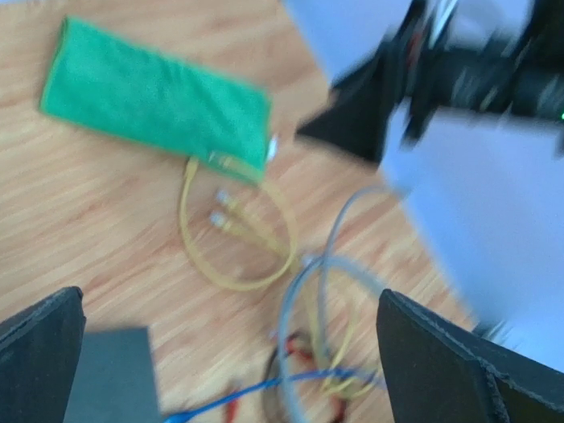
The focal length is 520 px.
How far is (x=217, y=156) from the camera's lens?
658mm

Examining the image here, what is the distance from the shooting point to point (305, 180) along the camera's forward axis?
74.7cm

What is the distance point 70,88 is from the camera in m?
0.573

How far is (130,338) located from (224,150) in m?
0.269

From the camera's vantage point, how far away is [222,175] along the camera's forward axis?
0.667 meters

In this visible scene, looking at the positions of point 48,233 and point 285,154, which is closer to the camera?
point 48,233

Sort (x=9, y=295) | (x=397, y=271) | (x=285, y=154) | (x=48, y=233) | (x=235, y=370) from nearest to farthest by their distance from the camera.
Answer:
1. (x=9, y=295)
2. (x=48, y=233)
3. (x=235, y=370)
4. (x=285, y=154)
5. (x=397, y=271)

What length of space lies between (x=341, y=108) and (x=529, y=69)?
12.9cm

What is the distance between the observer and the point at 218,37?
2.438ft

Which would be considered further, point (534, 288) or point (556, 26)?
point (534, 288)

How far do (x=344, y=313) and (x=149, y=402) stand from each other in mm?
304

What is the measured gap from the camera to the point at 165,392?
1.750ft

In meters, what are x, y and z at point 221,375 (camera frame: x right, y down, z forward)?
(-0.069, 0.185, 0.577)

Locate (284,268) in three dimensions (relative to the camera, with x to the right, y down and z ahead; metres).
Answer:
(0.001, 0.074, 0.673)

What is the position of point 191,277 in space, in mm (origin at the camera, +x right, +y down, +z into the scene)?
(-105, 76, 596)

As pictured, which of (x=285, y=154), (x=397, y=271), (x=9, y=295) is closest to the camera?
(x=9, y=295)

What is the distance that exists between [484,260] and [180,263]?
1.648ft

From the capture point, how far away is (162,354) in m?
0.545

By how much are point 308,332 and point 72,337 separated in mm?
554

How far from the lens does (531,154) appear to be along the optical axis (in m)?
0.752

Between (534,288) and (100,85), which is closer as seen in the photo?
(100,85)

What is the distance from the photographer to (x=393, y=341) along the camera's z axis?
0.438ft

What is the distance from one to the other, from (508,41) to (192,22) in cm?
46.4
